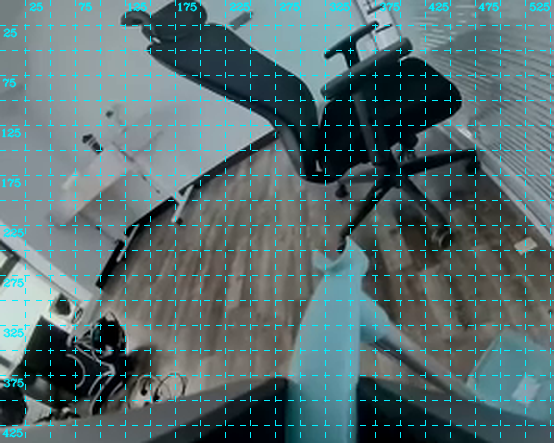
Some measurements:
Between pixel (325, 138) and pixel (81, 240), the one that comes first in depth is pixel (325, 138).
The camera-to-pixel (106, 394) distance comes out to 4.5 ft.
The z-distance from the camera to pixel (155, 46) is 2.3 ft.
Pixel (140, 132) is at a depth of 8.4 ft.
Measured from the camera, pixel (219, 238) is 6.2 ft away.
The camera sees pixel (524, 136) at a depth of 2.0 ft.
